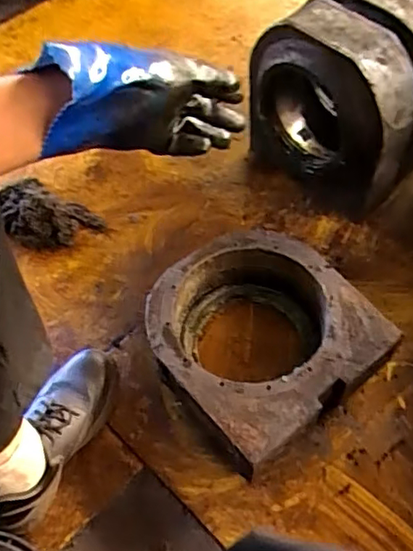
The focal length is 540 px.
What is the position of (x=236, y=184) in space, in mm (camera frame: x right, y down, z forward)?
(59, -179, 1078)

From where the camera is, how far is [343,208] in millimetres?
1010

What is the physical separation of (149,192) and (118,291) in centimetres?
22.2

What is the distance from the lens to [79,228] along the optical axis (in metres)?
1.02

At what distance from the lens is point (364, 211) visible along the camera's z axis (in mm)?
987

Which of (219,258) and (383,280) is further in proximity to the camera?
(383,280)

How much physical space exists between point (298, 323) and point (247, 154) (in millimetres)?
406

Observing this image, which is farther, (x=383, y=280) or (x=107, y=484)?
(x=383, y=280)

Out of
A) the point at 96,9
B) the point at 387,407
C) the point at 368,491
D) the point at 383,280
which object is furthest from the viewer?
the point at 96,9

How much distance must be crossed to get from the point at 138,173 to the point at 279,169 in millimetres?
275

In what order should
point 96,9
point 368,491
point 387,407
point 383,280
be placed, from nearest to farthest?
point 368,491, point 387,407, point 383,280, point 96,9

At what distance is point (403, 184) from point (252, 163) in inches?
12.09

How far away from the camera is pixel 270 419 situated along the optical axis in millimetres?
695

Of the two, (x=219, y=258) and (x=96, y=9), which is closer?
(x=219, y=258)

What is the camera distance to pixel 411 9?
0.89 m

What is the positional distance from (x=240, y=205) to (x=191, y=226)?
0.341 feet

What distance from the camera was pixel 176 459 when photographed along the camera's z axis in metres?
0.78

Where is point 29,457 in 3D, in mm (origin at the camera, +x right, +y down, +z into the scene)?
(-218, 225, 673)

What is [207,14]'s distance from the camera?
1.32m

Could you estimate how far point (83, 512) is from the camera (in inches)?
29.44

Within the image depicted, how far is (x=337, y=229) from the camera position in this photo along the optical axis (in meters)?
1.00

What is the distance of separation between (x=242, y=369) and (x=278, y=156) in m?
0.42

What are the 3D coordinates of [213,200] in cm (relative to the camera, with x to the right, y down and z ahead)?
(1.3, -14.1, 104.4)
